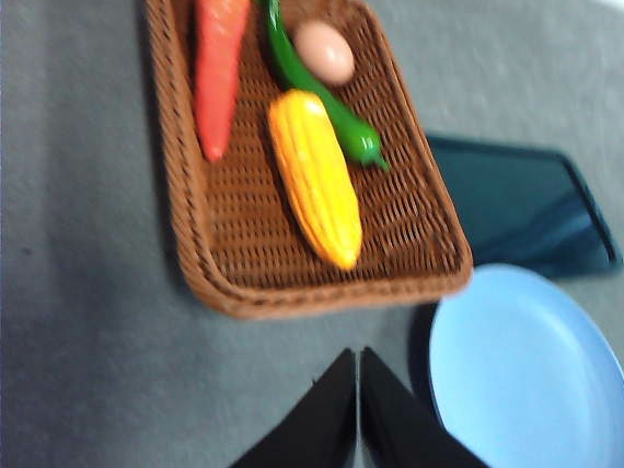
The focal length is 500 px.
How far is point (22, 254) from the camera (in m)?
0.280
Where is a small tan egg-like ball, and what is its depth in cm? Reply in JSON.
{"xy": [324, 52], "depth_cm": 41.6}
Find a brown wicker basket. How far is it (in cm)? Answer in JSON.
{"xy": [175, 187], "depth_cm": 27.2}
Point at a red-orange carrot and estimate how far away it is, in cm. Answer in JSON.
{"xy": [218, 56], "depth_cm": 35.1}
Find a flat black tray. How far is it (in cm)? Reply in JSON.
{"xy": [516, 204], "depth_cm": 50.9}
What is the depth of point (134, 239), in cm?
31.3
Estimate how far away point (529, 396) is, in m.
0.396
